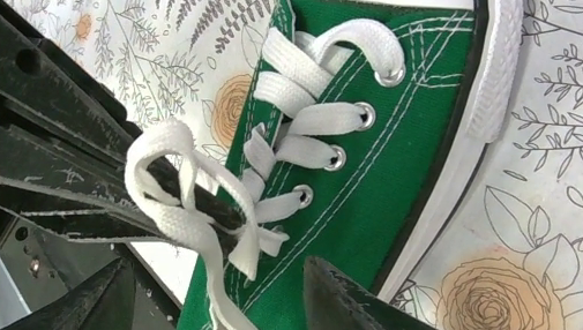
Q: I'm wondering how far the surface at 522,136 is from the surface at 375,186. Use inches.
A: 2.1 in.
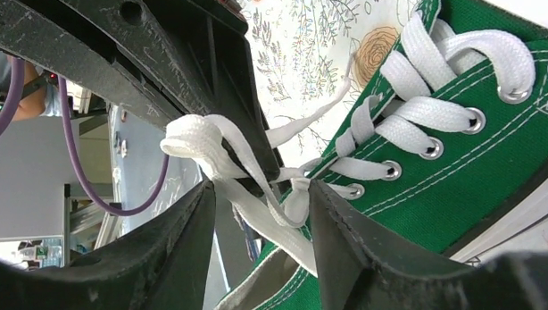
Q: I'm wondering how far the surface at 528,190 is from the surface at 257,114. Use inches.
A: 4.2 in.
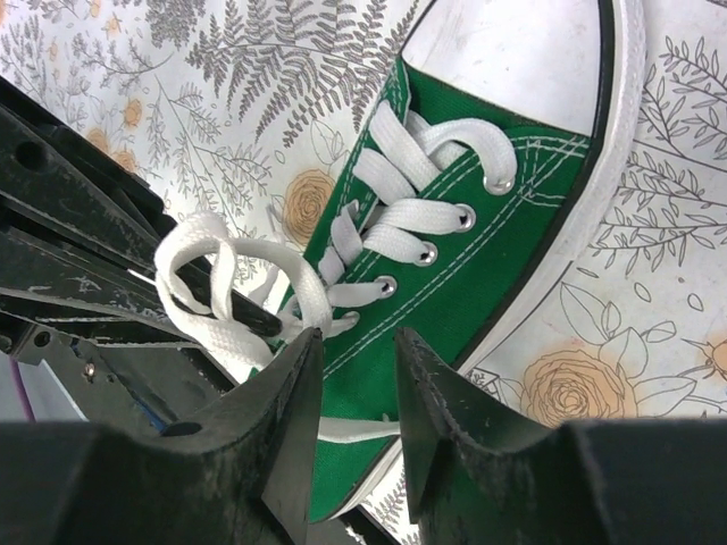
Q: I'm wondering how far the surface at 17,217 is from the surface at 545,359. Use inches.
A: 7.1 in.
